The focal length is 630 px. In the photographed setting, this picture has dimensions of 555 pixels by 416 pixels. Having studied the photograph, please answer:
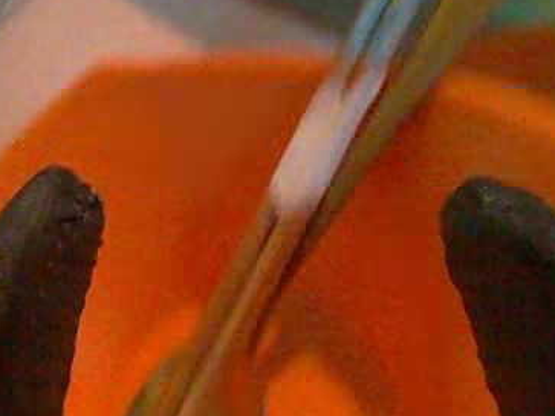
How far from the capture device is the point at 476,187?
0.10m

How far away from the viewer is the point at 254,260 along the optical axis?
13.7 cm

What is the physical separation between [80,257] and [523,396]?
0.06 meters

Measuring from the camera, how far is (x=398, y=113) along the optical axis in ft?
0.42

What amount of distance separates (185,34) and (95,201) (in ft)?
0.69

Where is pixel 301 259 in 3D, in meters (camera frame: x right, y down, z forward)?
(0.005, 0.011, 0.138)

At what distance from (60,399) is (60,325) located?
1.1 centimetres

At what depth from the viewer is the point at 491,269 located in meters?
0.09

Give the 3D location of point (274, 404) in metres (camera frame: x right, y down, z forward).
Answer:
(-0.001, 0.055, 0.180)

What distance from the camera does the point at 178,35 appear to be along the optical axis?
29.2cm

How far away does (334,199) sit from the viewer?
0.13 m

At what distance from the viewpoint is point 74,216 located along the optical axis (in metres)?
0.09

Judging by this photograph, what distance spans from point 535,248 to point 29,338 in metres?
0.06

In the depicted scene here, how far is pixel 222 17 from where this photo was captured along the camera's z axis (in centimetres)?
28.7

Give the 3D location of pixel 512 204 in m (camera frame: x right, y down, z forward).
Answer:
(0.032, -0.001, 0.090)

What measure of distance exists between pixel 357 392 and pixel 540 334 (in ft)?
0.33

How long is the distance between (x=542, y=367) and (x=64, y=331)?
0.06 meters

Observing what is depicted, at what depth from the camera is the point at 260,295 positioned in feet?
0.45
